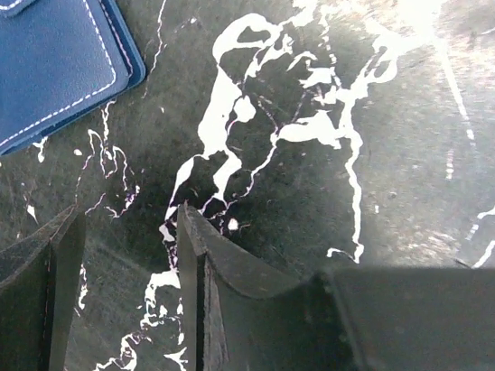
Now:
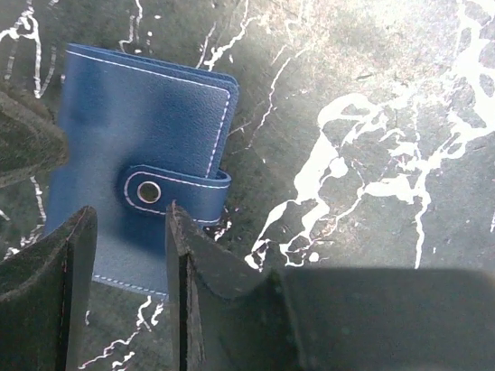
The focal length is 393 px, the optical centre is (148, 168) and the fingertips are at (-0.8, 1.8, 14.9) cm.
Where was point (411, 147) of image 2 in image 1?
[327, 74]
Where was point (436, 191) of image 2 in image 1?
[367, 129]
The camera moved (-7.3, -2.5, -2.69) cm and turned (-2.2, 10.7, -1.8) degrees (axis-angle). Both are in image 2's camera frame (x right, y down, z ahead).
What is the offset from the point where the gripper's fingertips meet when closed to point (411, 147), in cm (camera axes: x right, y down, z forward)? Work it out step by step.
Match in image 1: (327, 74)
Lens distortion: small
Without the rotation = (327, 74) rotated by (2.2, -10.7, 1.8) degrees = (249, 69)
Shift in x = 249 - 411 = -162 px
Pixels from centre = 249 - 148 = 101 px
Depth = (focal length * move right - pixels from centre * move ahead) / shift = (393 * (-7.3) - 101 * (-2.69)) / (-162) = (-2868.9 - (-271.69)) / (-162) = -2597.21 / (-162) = 16.0 cm
Right of the camera = (x - centre x) * depth / focal length = (411 - 148) * 16.0 / 393 = 10.7 cm
Down from the camera = (y - centre y) * depth / focal length = (147 - 168) * 16.0 / 393 = -0.9 cm
Offset = (right, down, depth) - fingertips = (10.7, -0.9, 16.0) - (-0.8, 1.8, 14.9) = (11.5, -2.7, 1.1) cm
Between the fingers? no
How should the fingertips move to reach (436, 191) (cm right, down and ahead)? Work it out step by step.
Match in image 1: (367, 129)
Lens distortion: small
Without the rotation = (367, 129) rotated by (2.2, -10.7, 1.8) degrees = (281, 123)
Shift in x = 281 - 436 = -155 px
Pixels from centre = 281 - 148 = 133 px
Depth = (focal length * move right - pixels from centre * move ahead) / shift = (393 * (-7.3) - 133 * (-2.69)) / (-155) = (-2868.9 - (-357.77)) / (-155) = -2511.13 / (-155) = 16.2 cm
Right of the camera = (x - centre x) * depth / focal length = (436 - 148) * 16.2 / 393 = 11.9 cm
Down from the camera = (y - centre y) * depth / focal length = (191 - 168) * 16.2 / 393 = 0.9 cm
Offset = (right, down, depth) - fingertips = (11.9, 0.9, 16.2) - (-0.8, 1.8, 14.9) = (12.7, -0.9, 1.3) cm
Between the fingers? no
